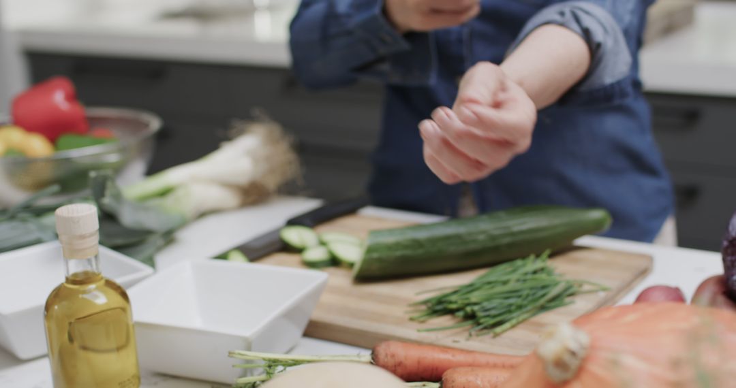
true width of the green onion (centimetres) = 5
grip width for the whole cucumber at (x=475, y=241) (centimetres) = 4
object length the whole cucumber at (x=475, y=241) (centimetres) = 23
